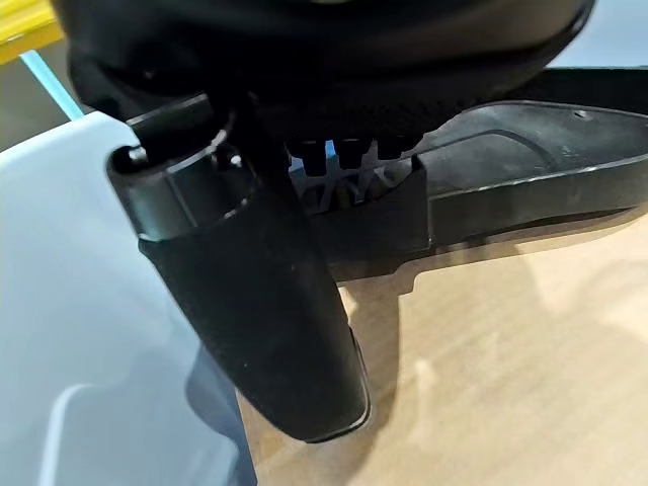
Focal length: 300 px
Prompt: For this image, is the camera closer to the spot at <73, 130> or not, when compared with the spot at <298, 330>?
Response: No

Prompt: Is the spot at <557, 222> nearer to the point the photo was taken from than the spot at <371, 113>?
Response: No

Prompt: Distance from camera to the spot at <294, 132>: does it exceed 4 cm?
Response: Yes

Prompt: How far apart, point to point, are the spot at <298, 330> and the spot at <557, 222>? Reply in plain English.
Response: Close to 10.5 cm.

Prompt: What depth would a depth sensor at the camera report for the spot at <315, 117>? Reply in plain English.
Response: The depth is 6.3 cm.

